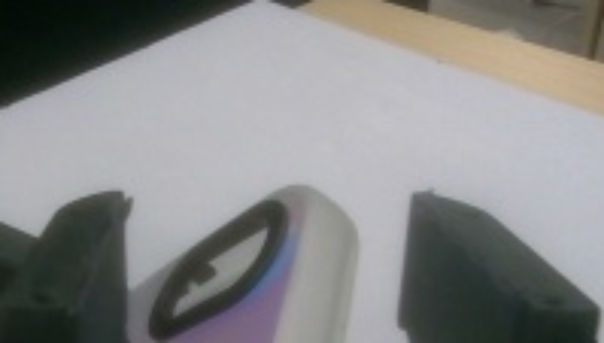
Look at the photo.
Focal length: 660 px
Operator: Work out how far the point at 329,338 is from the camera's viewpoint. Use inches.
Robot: 3.0 inches.
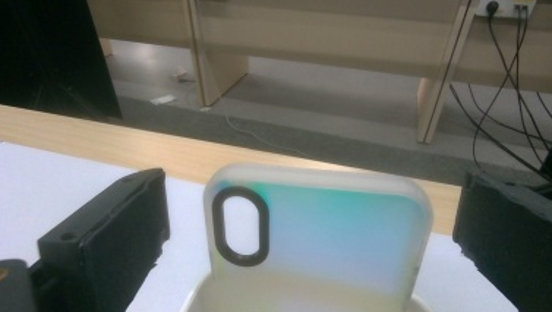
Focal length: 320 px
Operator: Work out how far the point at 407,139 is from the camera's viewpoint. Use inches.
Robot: 62.4 inches.
